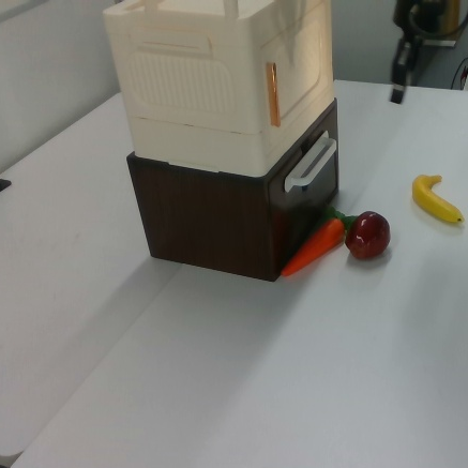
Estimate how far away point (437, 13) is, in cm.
97.1
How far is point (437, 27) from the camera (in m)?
0.991
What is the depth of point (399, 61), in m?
0.992
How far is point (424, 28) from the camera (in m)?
0.978
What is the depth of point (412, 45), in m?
0.992
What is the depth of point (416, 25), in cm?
97.5
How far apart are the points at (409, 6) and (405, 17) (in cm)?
1.7
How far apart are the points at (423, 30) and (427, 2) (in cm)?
4.1
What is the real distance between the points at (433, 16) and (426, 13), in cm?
1.2
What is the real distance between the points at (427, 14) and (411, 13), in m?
0.024
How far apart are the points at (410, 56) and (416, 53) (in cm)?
1.5
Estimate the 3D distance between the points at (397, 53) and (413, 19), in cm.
6.8
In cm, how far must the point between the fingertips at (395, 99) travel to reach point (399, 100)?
1.1
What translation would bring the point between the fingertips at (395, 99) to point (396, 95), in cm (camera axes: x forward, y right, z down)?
-1.7, 0.0, -0.1
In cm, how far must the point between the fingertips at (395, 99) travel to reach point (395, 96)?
1.7
